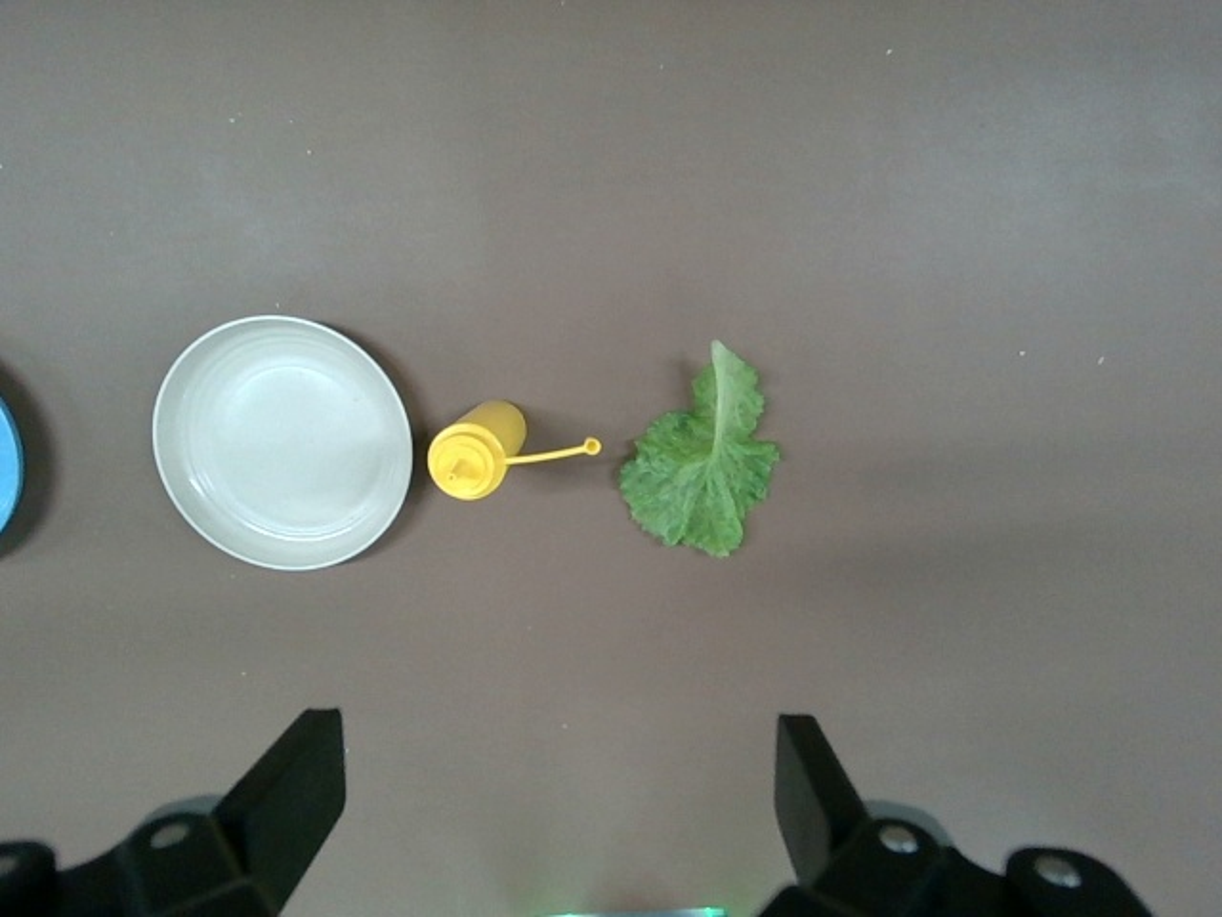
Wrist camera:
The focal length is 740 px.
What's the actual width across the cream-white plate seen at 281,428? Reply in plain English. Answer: roughly 0.199 metres
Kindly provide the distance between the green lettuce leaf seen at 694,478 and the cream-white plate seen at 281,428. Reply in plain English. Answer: Best guess: 0.327 metres.
